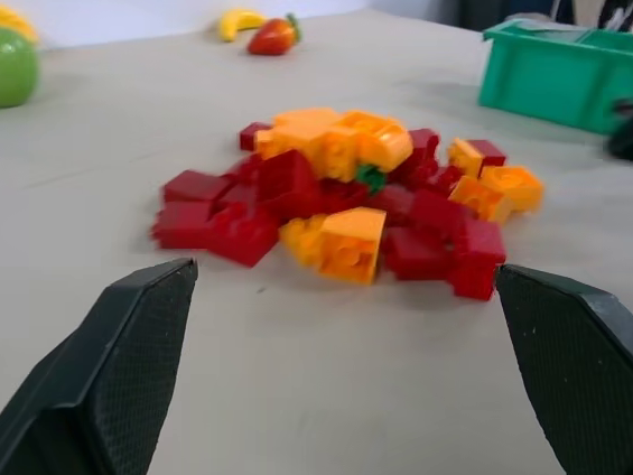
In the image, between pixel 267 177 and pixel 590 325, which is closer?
pixel 590 325

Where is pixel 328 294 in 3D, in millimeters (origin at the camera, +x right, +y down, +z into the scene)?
(7, 31, 245)

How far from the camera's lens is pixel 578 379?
71mm

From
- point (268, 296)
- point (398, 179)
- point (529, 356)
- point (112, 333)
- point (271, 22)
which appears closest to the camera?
point (112, 333)

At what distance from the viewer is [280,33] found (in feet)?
2.089

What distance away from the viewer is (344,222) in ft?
0.799

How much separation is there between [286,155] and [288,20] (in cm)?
47.6

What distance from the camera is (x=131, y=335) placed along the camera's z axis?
0.067 meters

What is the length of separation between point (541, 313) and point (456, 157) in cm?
26.0

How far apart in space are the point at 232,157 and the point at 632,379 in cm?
34.5

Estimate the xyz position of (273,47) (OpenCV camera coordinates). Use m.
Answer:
(-0.062, -0.275, 0.645)

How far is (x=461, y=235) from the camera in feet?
0.790

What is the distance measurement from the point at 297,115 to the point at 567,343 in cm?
28.0

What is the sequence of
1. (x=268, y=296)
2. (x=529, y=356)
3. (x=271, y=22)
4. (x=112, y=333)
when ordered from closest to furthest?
(x=112, y=333) < (x=529, y=356) < (x=268, y=296) < (x=271, y=22)

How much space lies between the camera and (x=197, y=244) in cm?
26.0

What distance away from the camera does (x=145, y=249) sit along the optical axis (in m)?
0.270

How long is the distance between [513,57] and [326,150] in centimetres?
31.5

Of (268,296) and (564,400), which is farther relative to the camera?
(268,296)

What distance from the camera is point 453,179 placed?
309mm

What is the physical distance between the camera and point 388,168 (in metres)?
0.284

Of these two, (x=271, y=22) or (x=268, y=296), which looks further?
(x=271, y=22)

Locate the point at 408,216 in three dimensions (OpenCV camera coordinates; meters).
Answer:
(0.056, -0.013, 0.272)
